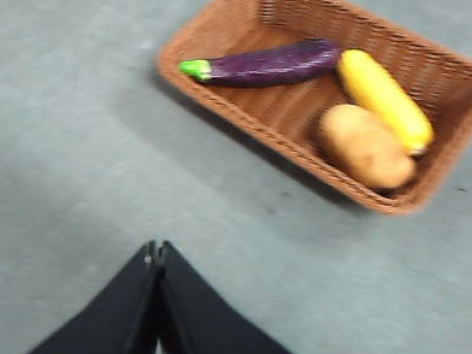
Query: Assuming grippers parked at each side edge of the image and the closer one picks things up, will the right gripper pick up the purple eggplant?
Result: yes
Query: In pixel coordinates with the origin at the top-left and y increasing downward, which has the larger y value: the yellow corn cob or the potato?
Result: the potato
